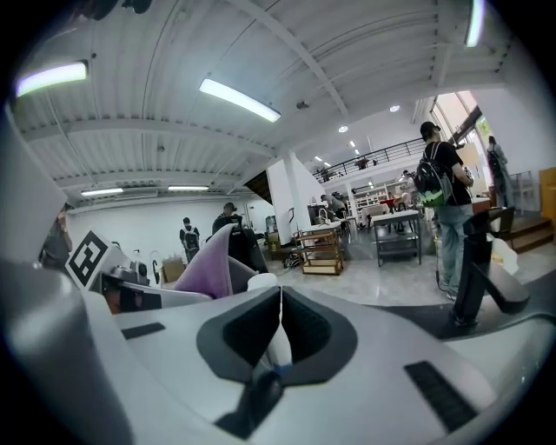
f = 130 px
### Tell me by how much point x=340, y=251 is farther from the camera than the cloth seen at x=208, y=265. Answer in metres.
1.95m

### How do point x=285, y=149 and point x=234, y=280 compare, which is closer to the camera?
point x=234, y=280

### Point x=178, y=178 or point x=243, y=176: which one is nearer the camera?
point x=178, y=178

